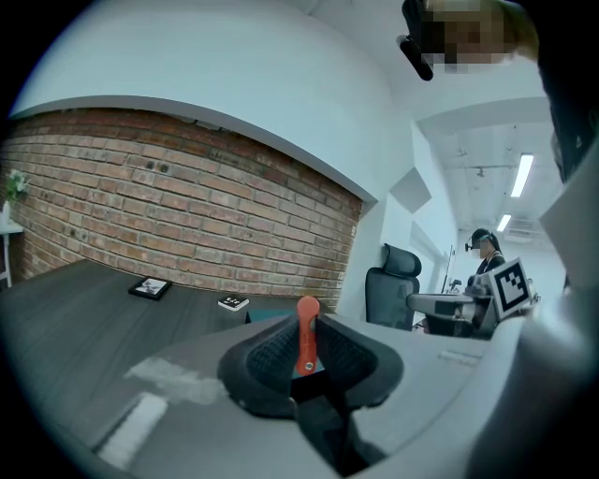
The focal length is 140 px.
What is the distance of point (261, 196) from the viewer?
587 millimetres

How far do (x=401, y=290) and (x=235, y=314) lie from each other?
0.836m

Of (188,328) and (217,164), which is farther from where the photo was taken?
(217,164)

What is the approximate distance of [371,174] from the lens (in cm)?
71.8

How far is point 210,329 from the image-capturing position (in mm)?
311

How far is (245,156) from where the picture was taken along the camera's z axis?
530 mm

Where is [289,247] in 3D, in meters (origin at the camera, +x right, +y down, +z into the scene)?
(-0.060, 0.026, 0.675)

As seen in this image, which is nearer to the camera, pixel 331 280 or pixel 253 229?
pixel 253 229

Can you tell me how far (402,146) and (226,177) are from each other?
3.217 ft

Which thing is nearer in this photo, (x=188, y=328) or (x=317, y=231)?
(x=188, y=328)

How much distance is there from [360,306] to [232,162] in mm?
956

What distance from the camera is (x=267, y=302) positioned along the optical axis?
0.573 metres

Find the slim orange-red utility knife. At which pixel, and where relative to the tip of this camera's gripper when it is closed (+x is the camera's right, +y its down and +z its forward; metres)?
(306, 338), offset (-0.005, 0.024, -0.009)

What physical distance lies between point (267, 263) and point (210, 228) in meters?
0.284

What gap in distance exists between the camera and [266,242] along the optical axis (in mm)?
618

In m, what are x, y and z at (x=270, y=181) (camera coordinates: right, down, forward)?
(-0.144, -0.270, 0.596)

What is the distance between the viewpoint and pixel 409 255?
0.718 meters

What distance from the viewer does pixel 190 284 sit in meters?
0.472
